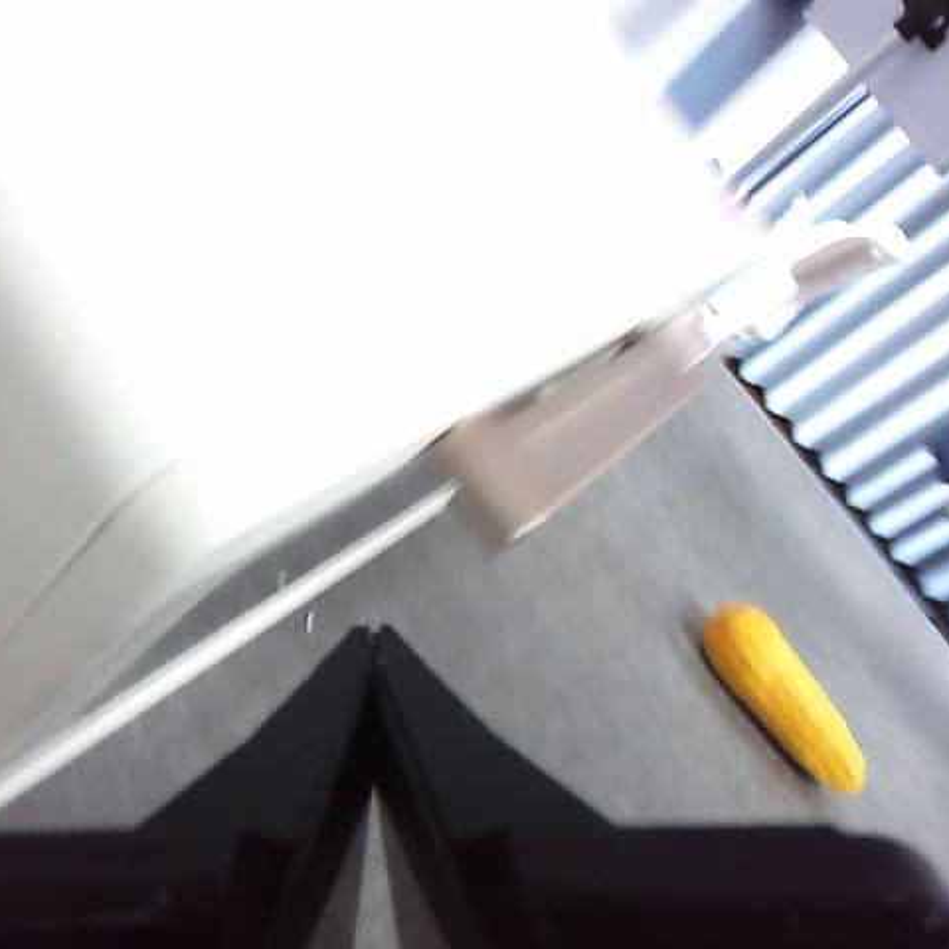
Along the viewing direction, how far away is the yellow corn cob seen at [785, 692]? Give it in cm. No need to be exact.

55 centimetres.

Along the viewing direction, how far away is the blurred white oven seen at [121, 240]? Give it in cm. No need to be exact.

13 centimetres.

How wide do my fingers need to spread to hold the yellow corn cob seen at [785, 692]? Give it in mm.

47 millimetres.

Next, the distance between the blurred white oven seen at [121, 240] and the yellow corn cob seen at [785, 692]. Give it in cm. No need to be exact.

54 centimetres.

